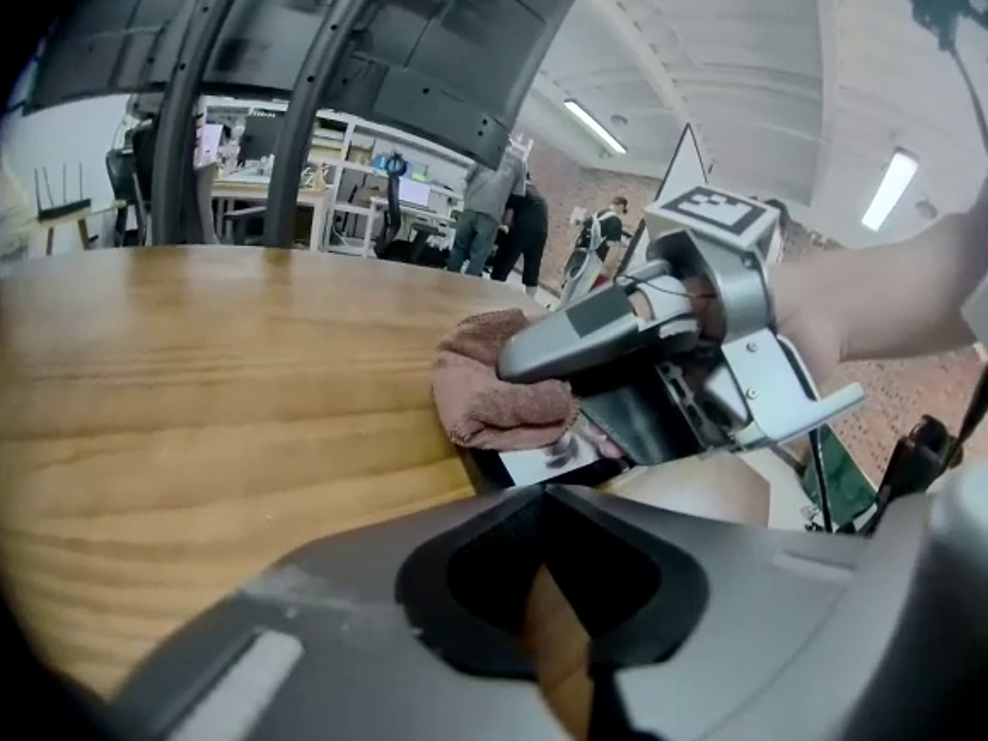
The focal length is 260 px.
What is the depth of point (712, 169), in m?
2.406
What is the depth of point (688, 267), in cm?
12.1
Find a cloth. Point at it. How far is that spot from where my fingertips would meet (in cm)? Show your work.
Where the fingertips would meet: at (549, 474), depth ≈ 11.0 cm
Cloth: at (500, 390), depth ≈ 12.9 cm
Forward = object depth - fingertip depth = 12.9 - 11.0 = 1.9 cm
Right of the fingertips ≈ -2.4 cm
Down from the fingertips ≈ -3.6 cm
Straight-line distance = √(forward² + right² + down²) = √(1.9² + (-2.4)² + (-3.6)²) = 4.7 cm
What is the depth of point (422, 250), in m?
1.937
